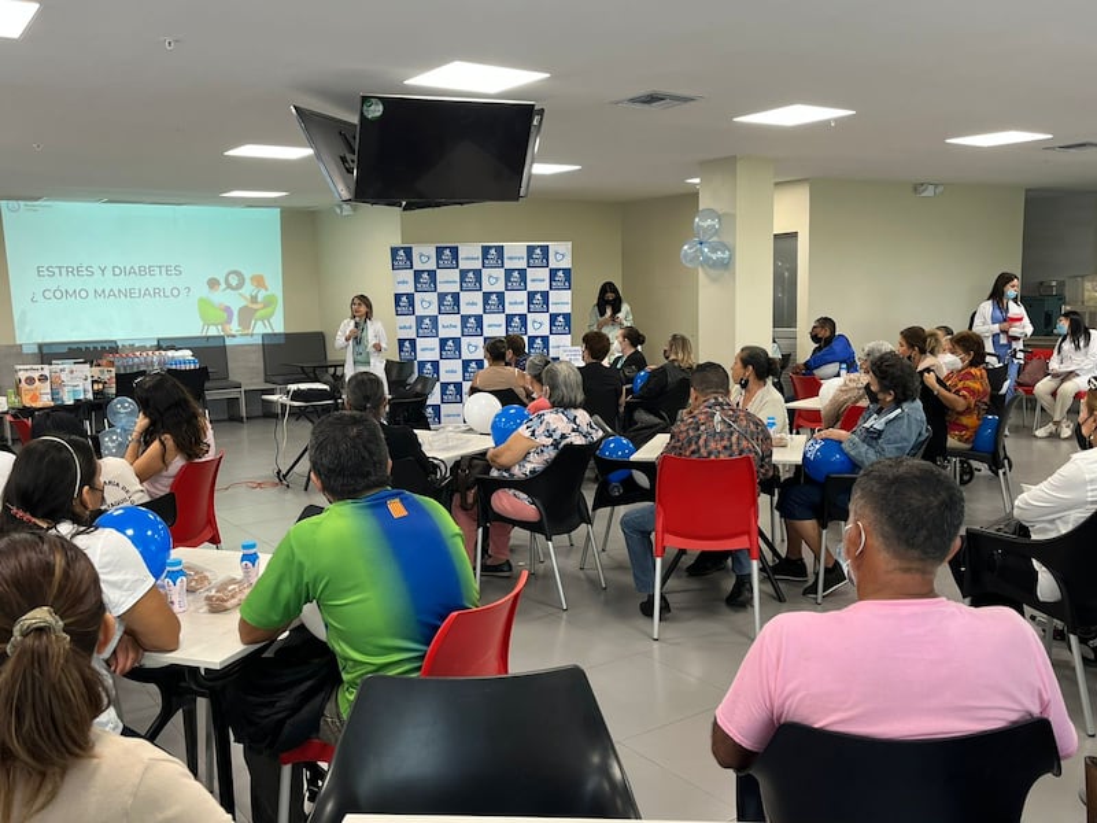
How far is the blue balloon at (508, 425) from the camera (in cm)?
542.6
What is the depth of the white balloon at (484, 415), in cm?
664.1
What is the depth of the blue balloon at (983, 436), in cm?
650.0
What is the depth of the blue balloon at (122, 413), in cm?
646.1
